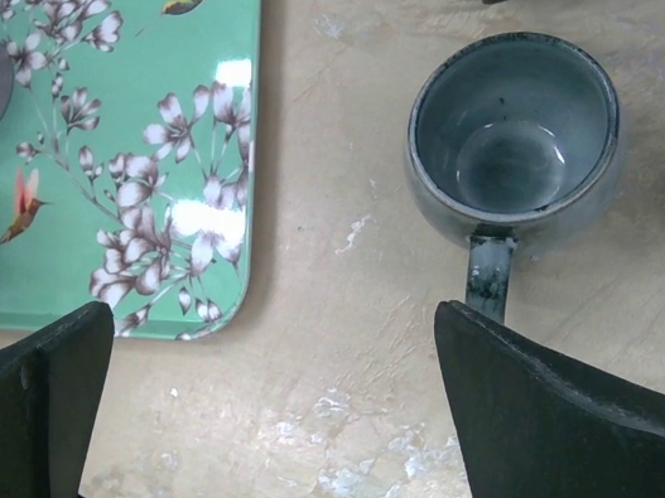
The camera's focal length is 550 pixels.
Relative to my fingertips, how far to the side is the grey cup at 511,133? Roughly is fine.
Should be 125 millimetres to the right.

Determine if the end effector, advanced 190 millimetres along its pointing direction, would still be short of the grey cup at 511,133. Write 1 for yes and 0 for no.
0

